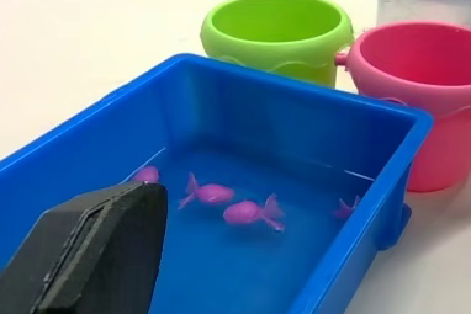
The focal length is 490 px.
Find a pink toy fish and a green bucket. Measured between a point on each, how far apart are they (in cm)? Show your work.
Pink toy fish: at (241, 214), depth ≈ 31.2 cm
Green bucket: at (279, 24), depth ≈ 41.9 cm
Difference across the image ≈ 16.4 cm
Depth difference = 41.9 − 31.2 = 10.7 cm
Straight-line distance = √(difference across the image² + depth difference²) = √(16.4² + 10.7²) = 19.6 cm
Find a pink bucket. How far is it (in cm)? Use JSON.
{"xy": [449, 70], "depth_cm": 36.6}
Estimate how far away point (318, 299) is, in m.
0.19
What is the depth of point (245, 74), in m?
0.33
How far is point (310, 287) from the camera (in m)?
0.19
